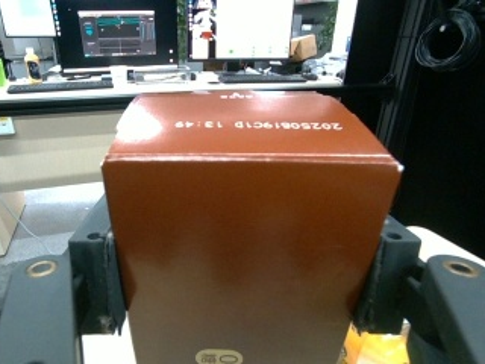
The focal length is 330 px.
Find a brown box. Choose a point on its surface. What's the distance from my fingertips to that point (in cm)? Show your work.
Where the fingertips would meet: pixel (229, 204), depth ≈ 11.4 cm
Brown box: pixel (252, 176), depth ≈ 5.5 cm
Ahead = object depth − fingertip depth = 5.5 − 11.4 = -5.9 cm
Right of the fingertips ≈ -0.1 cm
Down from the fingertips ≈ -0.8 cm
Total distance = √(ahead² + right² + down²) = √((-5.9)² + (-0.1)² + (-0.8)²) = 6.0 cm
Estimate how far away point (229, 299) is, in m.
0.07
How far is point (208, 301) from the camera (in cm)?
6.9
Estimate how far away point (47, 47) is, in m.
3.90
